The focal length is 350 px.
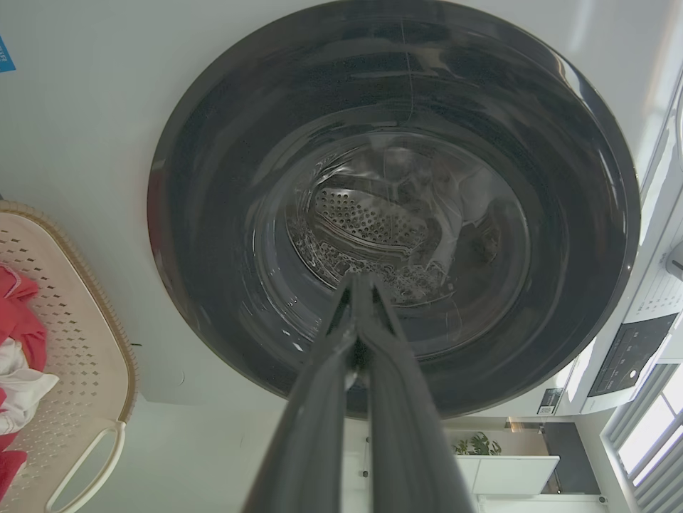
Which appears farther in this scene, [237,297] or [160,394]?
[160,394]

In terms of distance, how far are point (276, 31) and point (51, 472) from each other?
501 mm

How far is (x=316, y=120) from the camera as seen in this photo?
0.315 metres

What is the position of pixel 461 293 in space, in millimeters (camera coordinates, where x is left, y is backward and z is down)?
(-147, -415, 46)

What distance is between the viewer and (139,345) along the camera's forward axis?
0.533 m

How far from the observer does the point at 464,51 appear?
250mm

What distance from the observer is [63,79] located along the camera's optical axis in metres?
0.320

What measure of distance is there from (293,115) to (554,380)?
1.613 ft

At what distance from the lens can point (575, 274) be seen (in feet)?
1.059

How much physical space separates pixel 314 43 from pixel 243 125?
91 millimetres

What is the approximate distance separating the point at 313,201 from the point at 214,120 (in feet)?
0.441

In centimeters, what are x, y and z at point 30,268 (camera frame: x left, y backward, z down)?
(33.8, -37.4, 1.3)

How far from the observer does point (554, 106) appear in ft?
0.838

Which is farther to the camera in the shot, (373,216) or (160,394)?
(160,394)

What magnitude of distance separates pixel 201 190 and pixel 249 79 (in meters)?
0.116

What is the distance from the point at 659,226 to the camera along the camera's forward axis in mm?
332

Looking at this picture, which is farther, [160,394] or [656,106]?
[160,394]

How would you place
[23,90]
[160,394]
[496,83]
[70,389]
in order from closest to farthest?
[496,83]
[23,90]
[70,389]
[160,394]

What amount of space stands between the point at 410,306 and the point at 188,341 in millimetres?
326

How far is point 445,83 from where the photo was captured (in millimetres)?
269

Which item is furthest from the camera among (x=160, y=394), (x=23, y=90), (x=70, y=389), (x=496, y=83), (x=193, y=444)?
(x=193, y=444)

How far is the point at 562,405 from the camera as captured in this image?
20.05 inches

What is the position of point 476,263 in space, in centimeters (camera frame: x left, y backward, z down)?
(-15.4, -38.8, 0.8)
